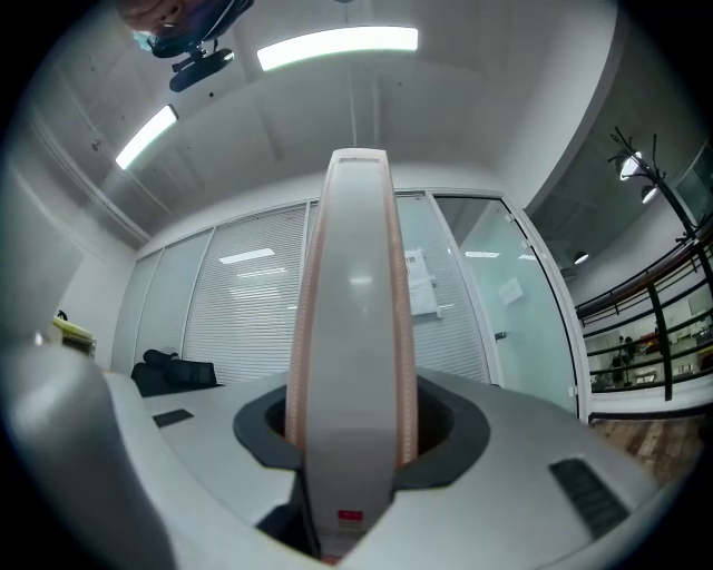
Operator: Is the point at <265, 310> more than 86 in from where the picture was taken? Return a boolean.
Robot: False
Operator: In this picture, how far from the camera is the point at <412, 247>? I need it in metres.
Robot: 1.14 m or so.
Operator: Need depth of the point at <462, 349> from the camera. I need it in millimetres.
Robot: Looks like 839 mm.
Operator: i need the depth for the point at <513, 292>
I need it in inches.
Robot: About 55 in.
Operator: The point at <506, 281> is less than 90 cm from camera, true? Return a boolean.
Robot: False
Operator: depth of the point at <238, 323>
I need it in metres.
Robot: The depth is 0.98 m.
